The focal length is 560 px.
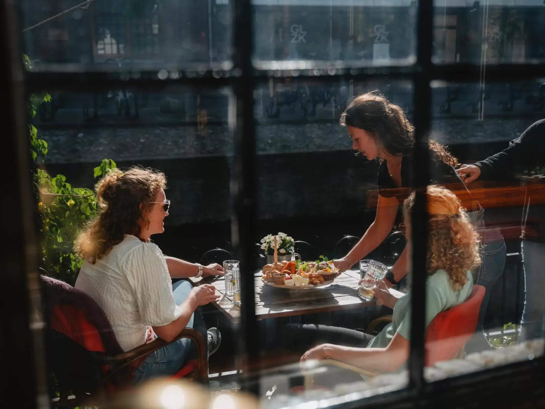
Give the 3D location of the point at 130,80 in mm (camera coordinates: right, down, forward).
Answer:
(-197, -171, 771)

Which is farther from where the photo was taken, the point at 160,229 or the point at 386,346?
the point at 160,229

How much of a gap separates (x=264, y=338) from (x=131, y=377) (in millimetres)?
771

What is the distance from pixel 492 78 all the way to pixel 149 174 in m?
1.67

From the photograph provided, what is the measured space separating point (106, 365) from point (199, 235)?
10182 millimetres

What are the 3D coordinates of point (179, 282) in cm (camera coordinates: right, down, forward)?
(-50, 42, 302)

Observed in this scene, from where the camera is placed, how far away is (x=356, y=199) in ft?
47.9

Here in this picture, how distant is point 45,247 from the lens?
2354 millimetres

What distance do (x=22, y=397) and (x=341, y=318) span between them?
2.83 metres

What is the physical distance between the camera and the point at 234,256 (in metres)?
0.94

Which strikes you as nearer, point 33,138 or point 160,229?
point 33,138

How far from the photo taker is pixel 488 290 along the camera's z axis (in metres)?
2.43

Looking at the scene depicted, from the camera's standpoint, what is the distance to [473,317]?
1.86m

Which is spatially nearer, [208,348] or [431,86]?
[431,86]

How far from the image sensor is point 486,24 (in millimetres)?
1359

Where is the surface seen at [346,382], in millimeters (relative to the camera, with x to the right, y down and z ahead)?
(230, 557, 1742)

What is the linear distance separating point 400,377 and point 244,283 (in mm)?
393

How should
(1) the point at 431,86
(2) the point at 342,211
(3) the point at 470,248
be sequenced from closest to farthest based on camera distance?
(1) the point at 431,86
(3) the point at 470,248
(2) the point at 342,211

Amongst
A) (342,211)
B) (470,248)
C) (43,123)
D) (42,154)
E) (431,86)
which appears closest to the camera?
(431,86)

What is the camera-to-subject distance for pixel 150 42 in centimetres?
112

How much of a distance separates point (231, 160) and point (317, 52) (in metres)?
0.41

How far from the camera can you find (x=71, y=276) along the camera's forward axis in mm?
2512

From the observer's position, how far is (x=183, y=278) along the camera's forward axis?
10.8 feet
